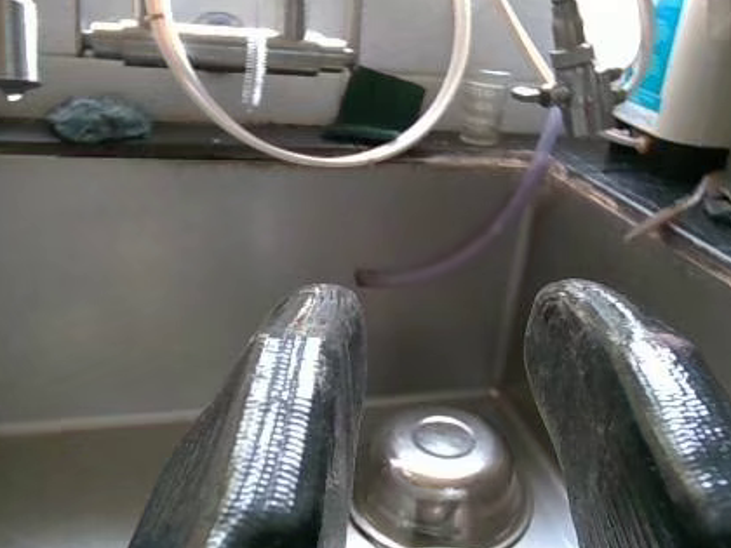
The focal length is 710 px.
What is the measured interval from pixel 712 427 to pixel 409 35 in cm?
52.5

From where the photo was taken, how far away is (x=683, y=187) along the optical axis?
0.494 meters

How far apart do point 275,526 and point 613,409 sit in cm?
3.5

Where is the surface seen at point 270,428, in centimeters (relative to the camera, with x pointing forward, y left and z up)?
(6.4, 0.9, -1.4)

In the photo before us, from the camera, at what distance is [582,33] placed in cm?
39.4

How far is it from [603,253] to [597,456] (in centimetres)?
42.3

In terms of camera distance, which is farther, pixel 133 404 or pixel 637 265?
pixel 133 404

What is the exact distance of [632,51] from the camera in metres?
0.445

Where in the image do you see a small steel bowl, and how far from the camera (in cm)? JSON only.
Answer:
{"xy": [441, 475], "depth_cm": 48.9}

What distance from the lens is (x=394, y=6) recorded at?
1.747 ft

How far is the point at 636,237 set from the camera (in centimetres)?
40.3

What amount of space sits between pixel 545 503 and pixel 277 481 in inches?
19.74

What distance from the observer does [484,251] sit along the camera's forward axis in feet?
1.897

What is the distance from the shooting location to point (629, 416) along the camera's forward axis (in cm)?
6.6

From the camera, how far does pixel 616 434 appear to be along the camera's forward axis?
2.67 inches

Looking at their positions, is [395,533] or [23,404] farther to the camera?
[23,404]

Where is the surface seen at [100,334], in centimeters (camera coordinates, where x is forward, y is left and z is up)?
(53.3, 20.0, -4.6)

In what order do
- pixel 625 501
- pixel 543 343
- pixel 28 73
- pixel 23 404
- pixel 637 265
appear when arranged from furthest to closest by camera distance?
1. pixel 23 404
2. pixel 637 265
3. pixel 28 73
4. pixel 543 343
5. pixel 625 501
